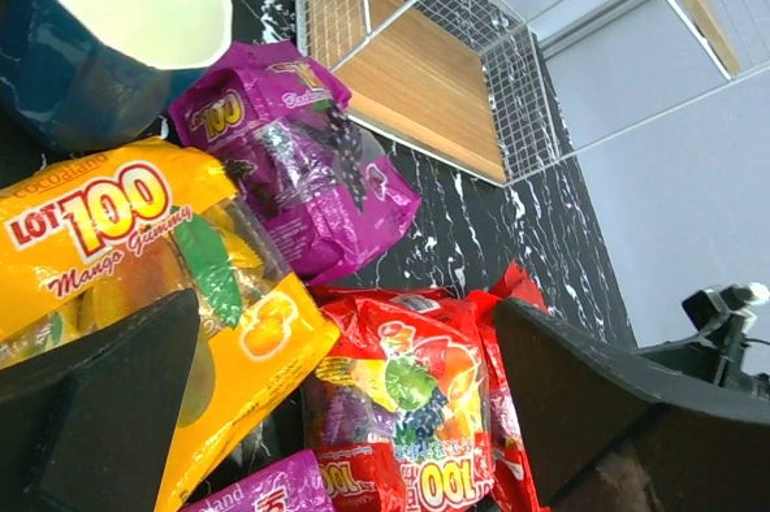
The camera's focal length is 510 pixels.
The fingertips would come level with the orange-yellow bag at (57,255) after a forward move of 0.05 m.
The forward distance from the fingertips along the approach axis to the red gummy bag at (396,398) is 0.05 m.
The distance from the fingertips to the purple candy bag at (280,504) is 0.15 m.
